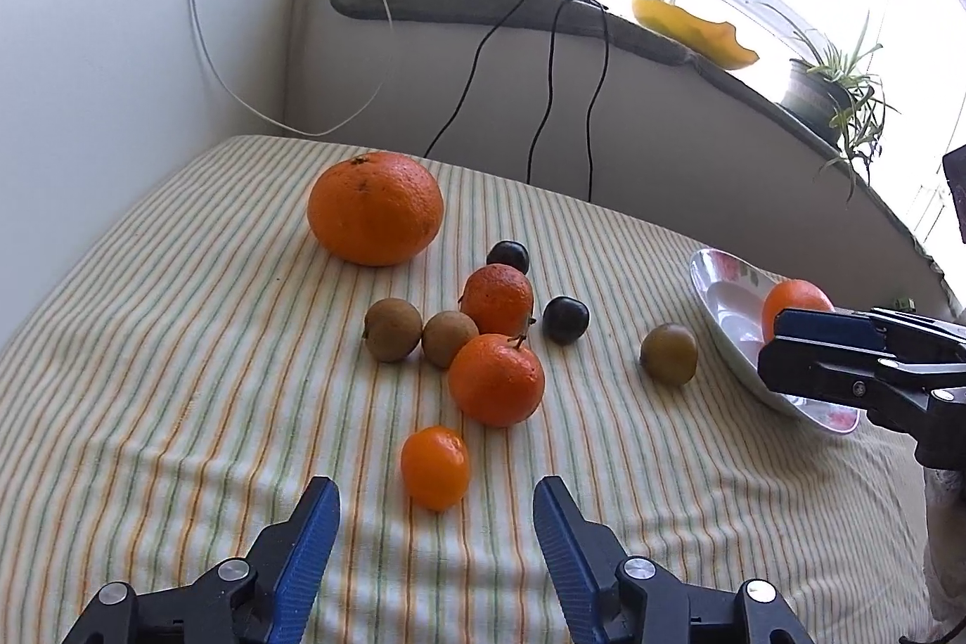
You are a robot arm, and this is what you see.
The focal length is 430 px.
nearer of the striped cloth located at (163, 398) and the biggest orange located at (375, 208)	The striped cloth
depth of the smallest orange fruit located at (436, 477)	13.6 centimeters
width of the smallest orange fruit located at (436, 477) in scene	2.3 centimeters
